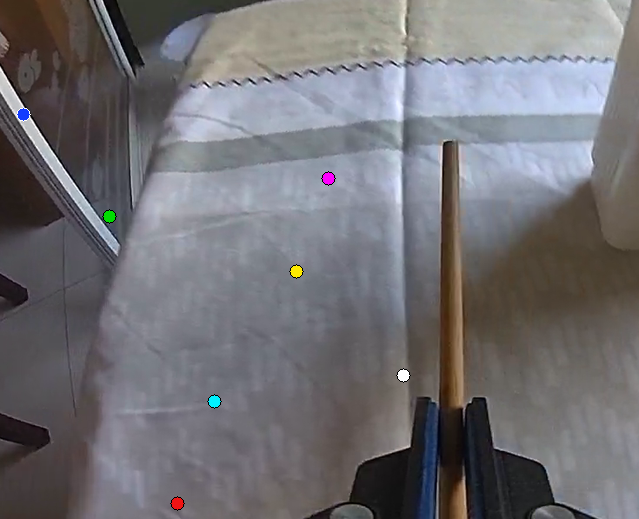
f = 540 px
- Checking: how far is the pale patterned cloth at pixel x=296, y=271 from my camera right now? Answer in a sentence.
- The camera depth at the pale patterned cloth at pixel x=296, y=271 is 23.9 cm.
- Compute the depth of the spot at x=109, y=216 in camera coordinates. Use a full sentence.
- The camera's distance to the spot at x=109, y=216 comes out to 100.8 cm.
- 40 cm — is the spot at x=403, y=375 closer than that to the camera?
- yes
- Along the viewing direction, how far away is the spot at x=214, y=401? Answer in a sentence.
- From the lens, the spot at x=214, y=401 is about 21.3 cm away.
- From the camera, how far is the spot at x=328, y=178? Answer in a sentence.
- The spot at x=328, y=178 appears at a camera distance of 26.5 cm.
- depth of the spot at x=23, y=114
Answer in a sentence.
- Judging by eye, the spot at x=23, y=114 is 67.9 cm from the camera.
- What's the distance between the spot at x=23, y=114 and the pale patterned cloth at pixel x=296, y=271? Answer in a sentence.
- Measured point to point, the spot at x=23, y=114 and the pale patterned cloth at pixel x=296, y=271 are 65.5 cm apart.
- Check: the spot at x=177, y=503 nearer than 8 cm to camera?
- no
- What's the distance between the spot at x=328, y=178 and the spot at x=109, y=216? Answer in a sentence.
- The estimated distance from the spot at x=109, y=216 to the spot at x=328, y=178 is 85.7 cm.
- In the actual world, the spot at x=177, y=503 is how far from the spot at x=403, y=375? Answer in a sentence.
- The Euclidean distance from the spot at x=177, y=503 to the spot at x=403, y=375 measures 10.5 cm.
